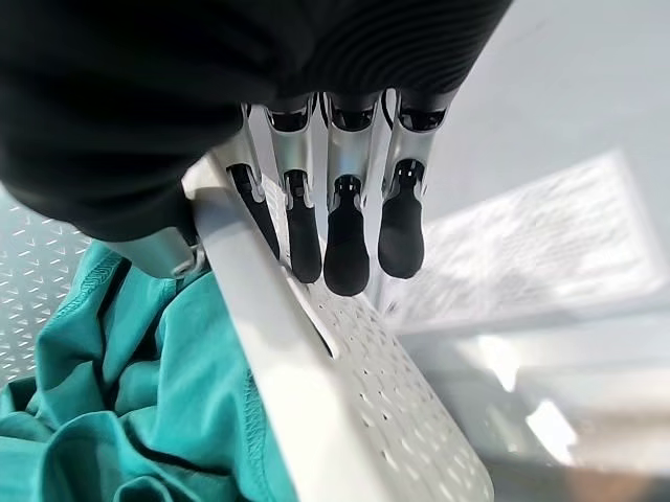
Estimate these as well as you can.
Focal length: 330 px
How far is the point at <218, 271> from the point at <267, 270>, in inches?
0.4 in.
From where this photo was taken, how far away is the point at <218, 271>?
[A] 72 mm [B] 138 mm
A
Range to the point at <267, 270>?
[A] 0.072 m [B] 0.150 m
A
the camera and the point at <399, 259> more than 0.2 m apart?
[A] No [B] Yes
A
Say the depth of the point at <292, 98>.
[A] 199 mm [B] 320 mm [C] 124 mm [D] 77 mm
D
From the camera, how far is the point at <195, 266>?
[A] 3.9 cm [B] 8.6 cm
B
